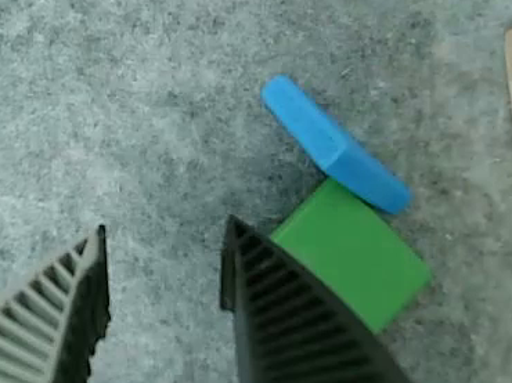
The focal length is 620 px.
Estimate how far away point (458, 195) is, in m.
0.171
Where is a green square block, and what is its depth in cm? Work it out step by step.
Position in the image: (335, 234)
Edge pixels: (300, 204), (408, 302)
Apparent span = √((408 - 300)² + (302 - 204)²) = 146 px
Actual span ≈ 3.6 cm
Distance from the camera = focal length × actual span / apparent span = 620 × 3.6 / 146 = 15.3 cm
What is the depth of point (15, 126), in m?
0.169
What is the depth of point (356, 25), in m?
0.175
